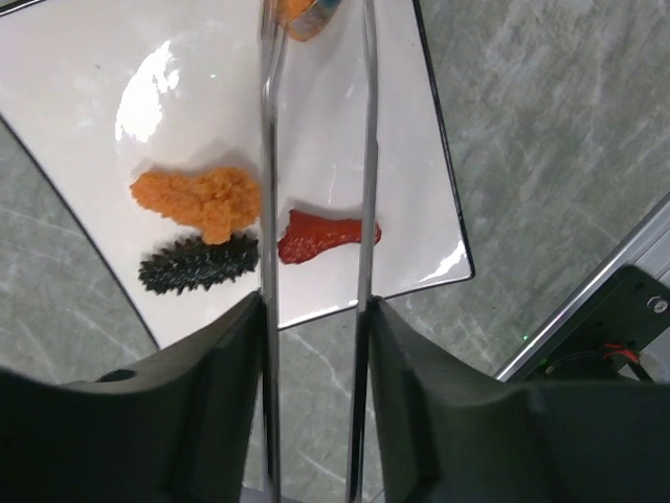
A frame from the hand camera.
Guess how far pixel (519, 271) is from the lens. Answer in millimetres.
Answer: 297 mm
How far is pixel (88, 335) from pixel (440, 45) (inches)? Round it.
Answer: 12 in
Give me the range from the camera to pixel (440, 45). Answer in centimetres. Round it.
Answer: 22 cm
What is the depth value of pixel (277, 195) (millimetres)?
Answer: 244 mm
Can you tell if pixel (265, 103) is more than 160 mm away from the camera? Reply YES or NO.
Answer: YES
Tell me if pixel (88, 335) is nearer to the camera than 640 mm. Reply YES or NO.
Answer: YES
